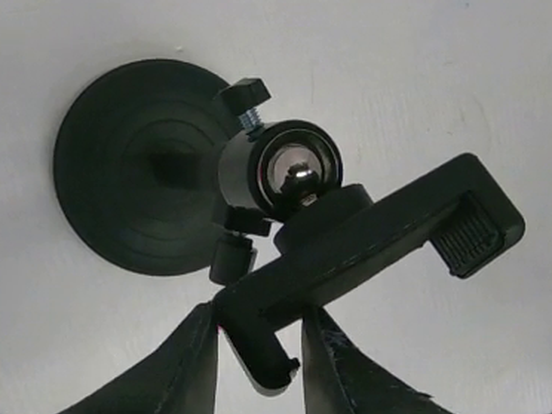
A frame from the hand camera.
**By what amount is the surface at x=250, y=395 deeper than the surface at x=106, y=398 (cm)? Leave out the unit.**
25.7

